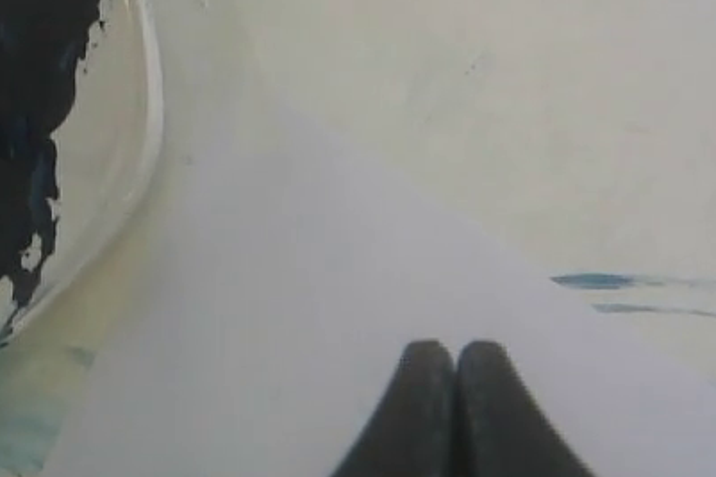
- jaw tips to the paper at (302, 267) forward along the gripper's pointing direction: 12.6 cm
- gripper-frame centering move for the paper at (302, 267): Left 3.9 cm, down 3.9 cm
